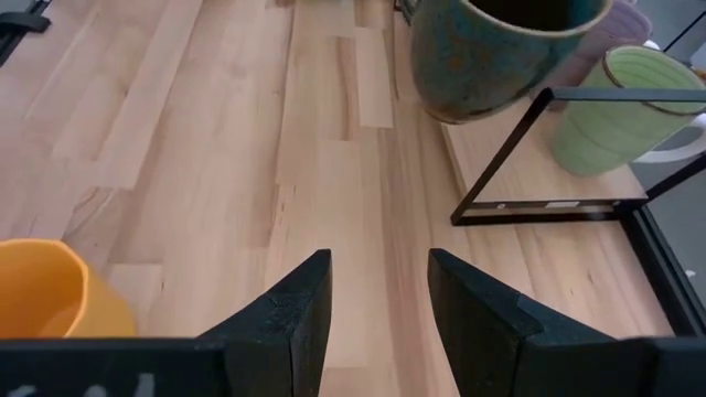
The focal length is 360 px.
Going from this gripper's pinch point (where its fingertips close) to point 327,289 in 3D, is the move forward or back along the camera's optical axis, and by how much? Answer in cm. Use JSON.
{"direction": "back", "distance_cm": 2.0}

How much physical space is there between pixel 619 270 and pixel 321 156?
1.113 ft

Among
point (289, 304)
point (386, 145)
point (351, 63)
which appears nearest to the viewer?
point (289, 304)

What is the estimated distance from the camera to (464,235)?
1.216 feet

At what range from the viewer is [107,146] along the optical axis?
0.378m

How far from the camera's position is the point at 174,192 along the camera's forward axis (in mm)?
358

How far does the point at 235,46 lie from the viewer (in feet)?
1.593

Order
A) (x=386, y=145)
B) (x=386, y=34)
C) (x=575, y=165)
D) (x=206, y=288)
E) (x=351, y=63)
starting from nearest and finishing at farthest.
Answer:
(x=206, y=288)
(x=575, y=165)
(x=386, y=145)
(x=351, y=63)
(x=386, y=34)

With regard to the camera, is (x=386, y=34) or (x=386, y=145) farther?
(x=386, y=34)

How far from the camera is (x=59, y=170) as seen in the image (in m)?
0.355

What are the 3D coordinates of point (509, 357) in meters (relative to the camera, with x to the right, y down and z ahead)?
(0.028, 0.028, 0.063)

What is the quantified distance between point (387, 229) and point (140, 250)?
23.2 centimetres

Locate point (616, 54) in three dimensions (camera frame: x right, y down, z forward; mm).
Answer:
(234, -128, 311)

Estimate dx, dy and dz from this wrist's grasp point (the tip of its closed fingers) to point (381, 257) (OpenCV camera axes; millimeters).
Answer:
(19, 37, 238)

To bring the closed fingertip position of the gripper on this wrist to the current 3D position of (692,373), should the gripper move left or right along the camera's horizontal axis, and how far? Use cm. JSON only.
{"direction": "right", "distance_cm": 2.3}

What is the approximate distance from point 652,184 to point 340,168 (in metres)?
0.326

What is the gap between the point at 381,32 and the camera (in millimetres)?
542

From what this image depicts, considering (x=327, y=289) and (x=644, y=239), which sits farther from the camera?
(x=644, y=239)

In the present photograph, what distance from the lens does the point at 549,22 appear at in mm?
222

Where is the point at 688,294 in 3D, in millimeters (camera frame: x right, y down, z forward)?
(330, 92, 345)

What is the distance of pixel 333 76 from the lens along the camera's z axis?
476mm

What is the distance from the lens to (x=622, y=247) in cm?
38.6

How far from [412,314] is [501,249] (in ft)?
0.401

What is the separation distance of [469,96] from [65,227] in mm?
362

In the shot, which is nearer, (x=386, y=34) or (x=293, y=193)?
(x=293, y=193)

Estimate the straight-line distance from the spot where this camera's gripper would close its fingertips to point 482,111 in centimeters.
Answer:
16.4

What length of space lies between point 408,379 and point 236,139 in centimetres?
30.0
